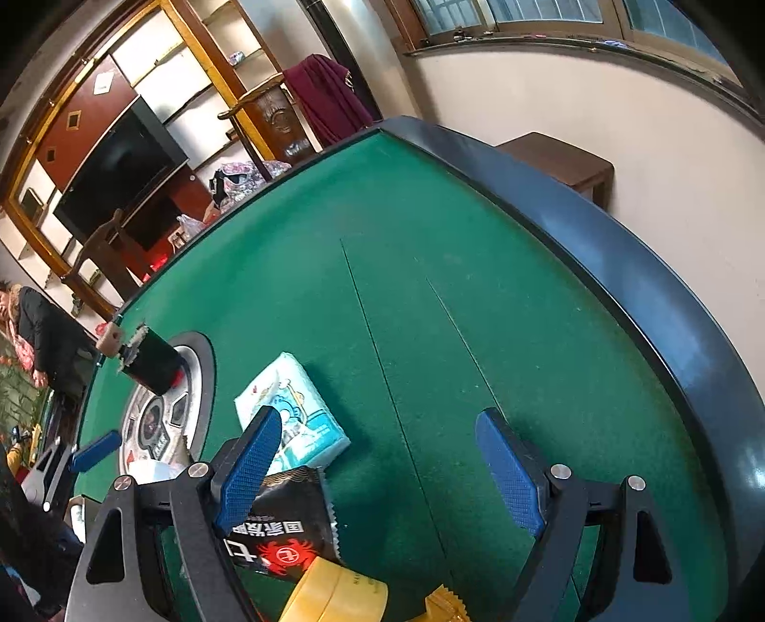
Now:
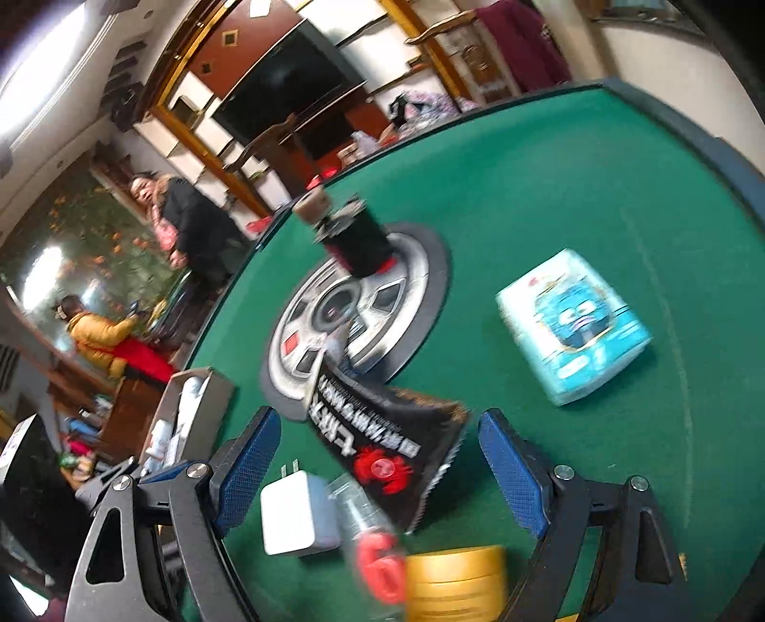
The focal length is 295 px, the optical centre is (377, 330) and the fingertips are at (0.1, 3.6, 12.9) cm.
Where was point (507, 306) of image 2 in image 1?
[239, 413]
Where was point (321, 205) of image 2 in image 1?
[114, 339]
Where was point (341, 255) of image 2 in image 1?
[140, 379]
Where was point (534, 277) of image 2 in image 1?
[255, 385]
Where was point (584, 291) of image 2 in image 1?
[285, 399]
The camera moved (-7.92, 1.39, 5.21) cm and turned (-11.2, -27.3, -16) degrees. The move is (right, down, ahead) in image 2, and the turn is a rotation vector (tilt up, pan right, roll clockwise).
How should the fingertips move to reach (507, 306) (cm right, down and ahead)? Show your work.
In image 1: (239, 413)
Lens distortion: too large to triangulate
Depth by eye ~ 15.5 cm
Right of the camera ~ 7.3 cm
Down from the camera ~ -1.3 cm
From the fingertips = (right, down, depth) - fingertips = (7.3, -1.3, 15.5) - (0.1, 3.6, 12.9) = (7.2, -4.9, 2.6) cm
Between the fingers? no
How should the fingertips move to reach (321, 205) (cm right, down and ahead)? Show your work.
In image 1: (114, 339)
Lens distortion: too large to triangulate
Depth by eye ~ 23.9 cm
Right of the camera ~ -5.0 cm
Down from the camera ~ -11.0 cm
From the fingertips = (right, down, depth) - fingertips = (-5.0, -11.0, 23.9) - (0.1, 3.6, 12.9) = (-5.1, -14.6, 11.0) cm
Between the fingers? no
